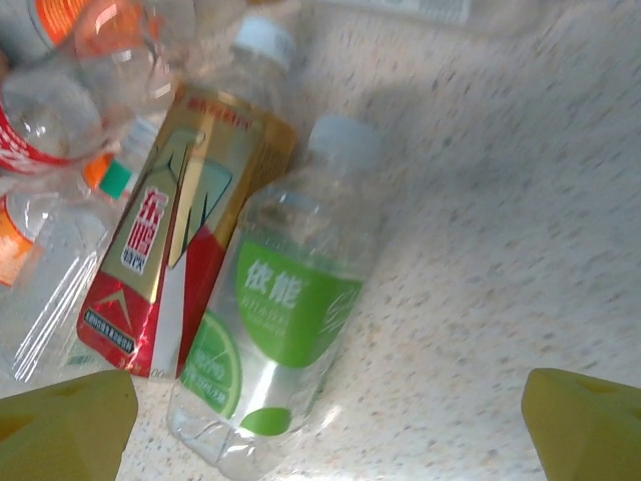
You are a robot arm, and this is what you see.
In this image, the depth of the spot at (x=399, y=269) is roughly 7.7 inches.
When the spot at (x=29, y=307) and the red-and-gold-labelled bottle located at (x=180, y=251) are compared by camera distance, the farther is the spot at (x=29, y=307).
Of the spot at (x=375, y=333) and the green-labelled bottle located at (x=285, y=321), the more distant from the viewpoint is the spot at (x=375, y=333).
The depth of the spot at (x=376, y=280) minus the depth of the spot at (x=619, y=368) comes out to 1.8 inches.
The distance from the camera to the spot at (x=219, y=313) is 6.6 inches.
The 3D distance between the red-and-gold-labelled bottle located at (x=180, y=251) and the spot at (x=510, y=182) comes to 6.0 inches.
